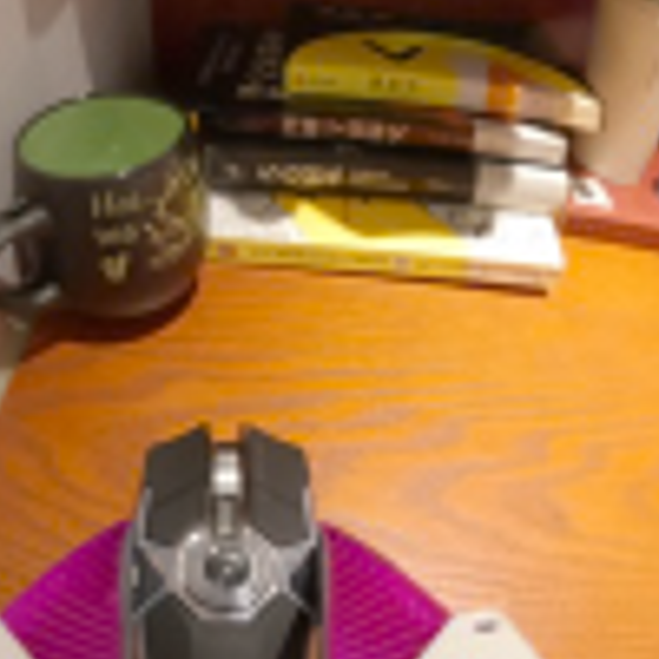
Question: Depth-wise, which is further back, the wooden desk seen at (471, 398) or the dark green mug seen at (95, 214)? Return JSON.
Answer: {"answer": "wooden desk"}

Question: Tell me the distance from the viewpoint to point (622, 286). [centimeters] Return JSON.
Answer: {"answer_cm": 35.8}

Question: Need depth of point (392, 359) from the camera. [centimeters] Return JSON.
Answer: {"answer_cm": 29.6}

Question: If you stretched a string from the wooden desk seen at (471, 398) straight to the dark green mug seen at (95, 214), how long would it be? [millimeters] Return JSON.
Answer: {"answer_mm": 197}

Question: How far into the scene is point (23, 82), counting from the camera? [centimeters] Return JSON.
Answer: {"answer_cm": 23.7}

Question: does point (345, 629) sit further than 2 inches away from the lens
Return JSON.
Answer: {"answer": true}

